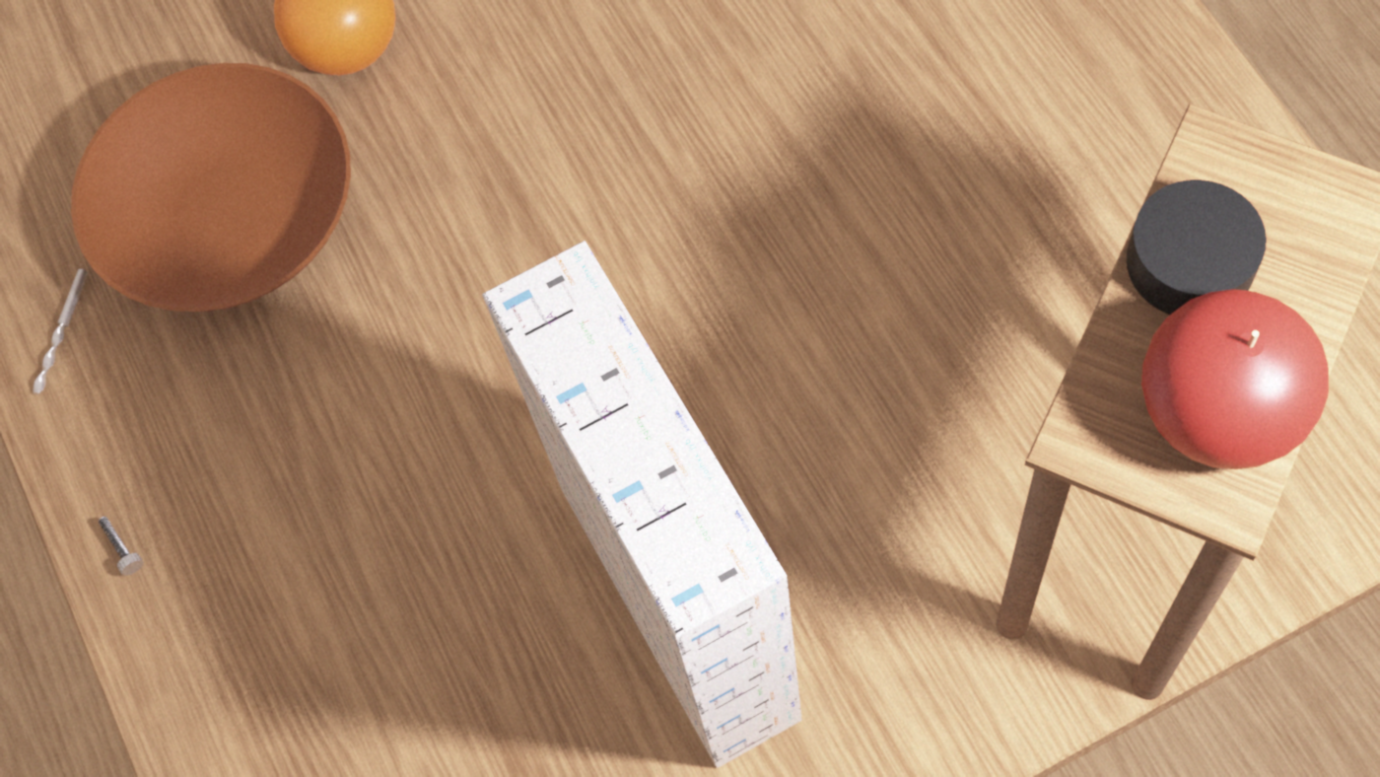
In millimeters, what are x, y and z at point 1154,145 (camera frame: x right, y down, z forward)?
(294, -154, 1181)

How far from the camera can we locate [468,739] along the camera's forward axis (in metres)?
1.064

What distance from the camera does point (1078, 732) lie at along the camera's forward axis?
3.405 feet

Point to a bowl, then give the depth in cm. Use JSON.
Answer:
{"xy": [211, 187], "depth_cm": 122.0}

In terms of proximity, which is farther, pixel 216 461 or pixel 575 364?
pixel 216 461

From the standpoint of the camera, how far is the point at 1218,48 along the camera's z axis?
1205mm

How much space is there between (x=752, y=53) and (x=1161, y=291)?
0.494m

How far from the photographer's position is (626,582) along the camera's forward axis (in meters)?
0.956

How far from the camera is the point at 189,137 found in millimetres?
1227

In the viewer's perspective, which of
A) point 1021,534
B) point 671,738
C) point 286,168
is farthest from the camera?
point 286,168

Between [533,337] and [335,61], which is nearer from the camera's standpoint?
[533,337]

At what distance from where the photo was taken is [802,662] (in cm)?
106.6

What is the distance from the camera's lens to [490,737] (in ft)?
3.489

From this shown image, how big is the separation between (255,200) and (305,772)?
377 millimetres

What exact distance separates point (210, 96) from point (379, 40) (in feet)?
0.385

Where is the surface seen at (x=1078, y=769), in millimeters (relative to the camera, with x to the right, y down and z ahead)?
(393, 385, 1885)

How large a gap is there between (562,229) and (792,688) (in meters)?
0.360

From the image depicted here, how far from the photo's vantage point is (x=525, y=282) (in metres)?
0.876
